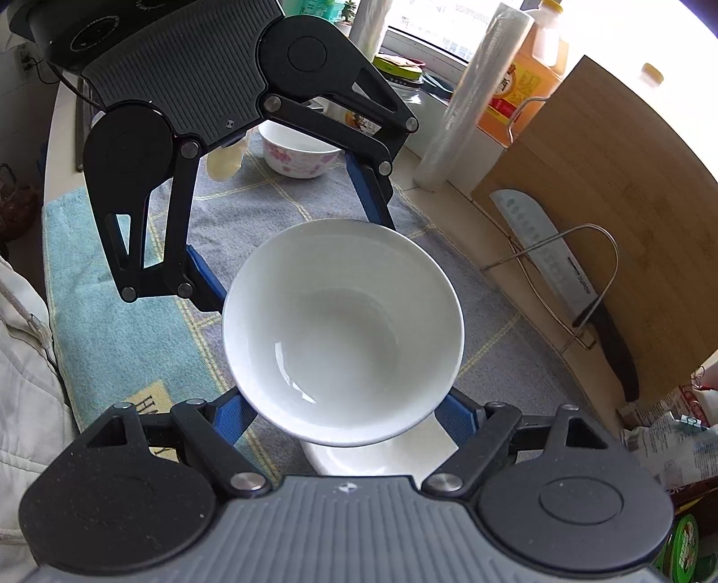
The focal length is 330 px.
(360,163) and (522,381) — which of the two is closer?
(360,163)

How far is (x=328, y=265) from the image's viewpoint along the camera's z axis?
16.4 centimetres

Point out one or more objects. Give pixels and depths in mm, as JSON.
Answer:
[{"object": "flowered bowl", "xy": [298, 153], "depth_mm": 337}]

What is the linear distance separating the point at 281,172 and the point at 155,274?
0.28m

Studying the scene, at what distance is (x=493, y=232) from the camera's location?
45.0 centimetres

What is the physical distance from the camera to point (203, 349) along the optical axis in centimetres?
24.7

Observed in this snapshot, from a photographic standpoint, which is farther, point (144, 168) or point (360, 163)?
point (360, 163)

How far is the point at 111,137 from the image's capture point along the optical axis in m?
0.10

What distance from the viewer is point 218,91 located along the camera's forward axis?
0.11 m

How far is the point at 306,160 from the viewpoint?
0.35 meters

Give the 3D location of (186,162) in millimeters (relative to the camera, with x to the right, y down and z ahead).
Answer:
(-65, -59, 115)

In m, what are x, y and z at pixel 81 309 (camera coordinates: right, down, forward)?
(-0.236, 0.002, 0.227)

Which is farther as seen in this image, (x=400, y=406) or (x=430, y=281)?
(x=430, y=281)

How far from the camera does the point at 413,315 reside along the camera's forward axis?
0.16m

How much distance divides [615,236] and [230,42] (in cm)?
38.3

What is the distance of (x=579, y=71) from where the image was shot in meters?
0.24

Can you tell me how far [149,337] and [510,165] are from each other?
0.41m

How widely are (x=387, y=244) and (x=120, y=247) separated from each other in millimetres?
125
